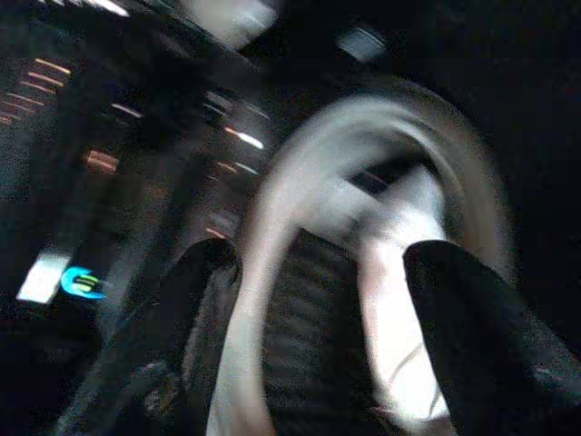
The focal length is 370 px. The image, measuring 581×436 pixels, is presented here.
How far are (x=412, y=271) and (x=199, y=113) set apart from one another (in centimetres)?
32.8

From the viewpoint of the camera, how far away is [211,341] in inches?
2.86

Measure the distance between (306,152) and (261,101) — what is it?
8.3cm

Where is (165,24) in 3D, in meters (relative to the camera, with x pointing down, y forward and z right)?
(-0.181, 0.339, -0.120)

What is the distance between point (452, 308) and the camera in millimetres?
76

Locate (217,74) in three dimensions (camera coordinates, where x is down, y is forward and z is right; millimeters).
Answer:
(-147, 374, -79)

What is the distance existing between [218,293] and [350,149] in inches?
16.25

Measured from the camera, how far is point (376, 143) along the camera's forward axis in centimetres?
45.9

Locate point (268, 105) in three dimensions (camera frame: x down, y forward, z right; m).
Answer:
(-0.129, 0.418, -0.030)

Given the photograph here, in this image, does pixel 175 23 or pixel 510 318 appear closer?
pixel 510 318

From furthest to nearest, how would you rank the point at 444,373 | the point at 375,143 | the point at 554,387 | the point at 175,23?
1. the point at 375,143
2. the point at 175,23
3. the point at 444,373
4. the point at 554,387

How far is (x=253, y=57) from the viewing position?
392mm

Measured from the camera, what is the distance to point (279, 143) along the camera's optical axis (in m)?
0.44

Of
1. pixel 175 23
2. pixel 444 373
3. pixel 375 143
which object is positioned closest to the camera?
pixel 444 373

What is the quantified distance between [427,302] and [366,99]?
0.35 metres

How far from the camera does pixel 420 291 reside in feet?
0.30

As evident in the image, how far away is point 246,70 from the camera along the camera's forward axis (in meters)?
0.39

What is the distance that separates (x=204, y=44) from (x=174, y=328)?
35.8cm

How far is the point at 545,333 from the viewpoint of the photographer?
64mm

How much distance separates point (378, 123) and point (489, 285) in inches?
14.94

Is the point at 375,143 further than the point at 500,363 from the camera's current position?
Yes

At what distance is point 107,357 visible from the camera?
0.199ft
